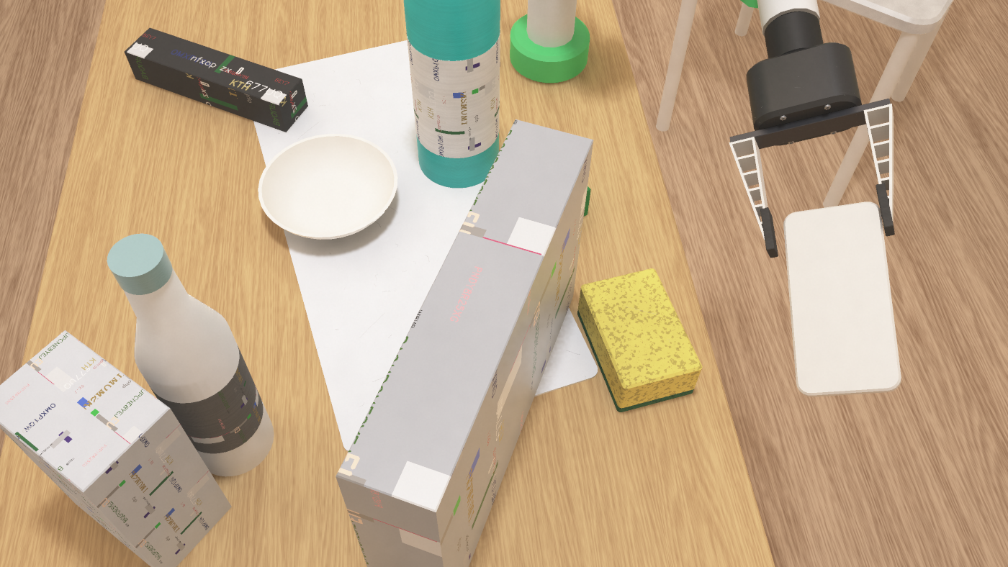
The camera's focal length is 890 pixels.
Q1. What depth does the camera see point (x=209, y=101) at? In mm, please. Digits only.
A1. 879

Q2. What depth does the camera see the box located at (x=217, y=79) at? In mm, please. Digits only.
A2. 854

Q3. What depth does the camera see the sponge located at (x=638, y=339) at? In mm, please. Digits only.
A3. 687

Q4. What depth does the camera see the bottle located at (x=191, y=360) at? In mm, please. Digits only.
A4. 543

Q5. What depth does the camera see the bowl located at (x=327, y=186) at? In mm, please. Digits only.
A5. 820

